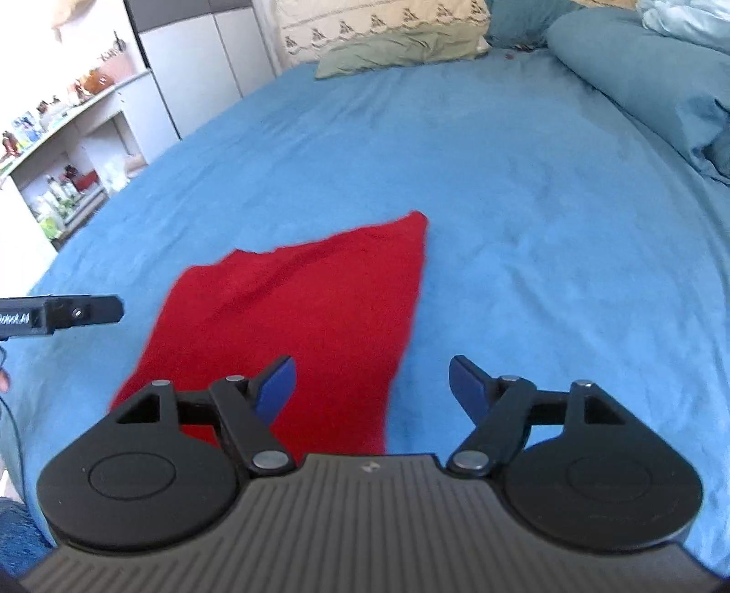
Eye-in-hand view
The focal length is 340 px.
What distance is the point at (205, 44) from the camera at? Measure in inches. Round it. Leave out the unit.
47
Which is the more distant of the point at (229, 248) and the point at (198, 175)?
point at (198, 175)
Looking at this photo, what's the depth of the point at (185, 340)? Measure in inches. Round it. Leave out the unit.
9
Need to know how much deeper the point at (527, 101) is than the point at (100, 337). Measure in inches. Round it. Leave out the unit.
12
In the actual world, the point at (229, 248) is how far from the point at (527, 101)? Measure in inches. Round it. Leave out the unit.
26
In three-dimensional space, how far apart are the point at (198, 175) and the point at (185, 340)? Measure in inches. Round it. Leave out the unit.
20
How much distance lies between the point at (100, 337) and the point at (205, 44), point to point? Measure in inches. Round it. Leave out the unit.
66
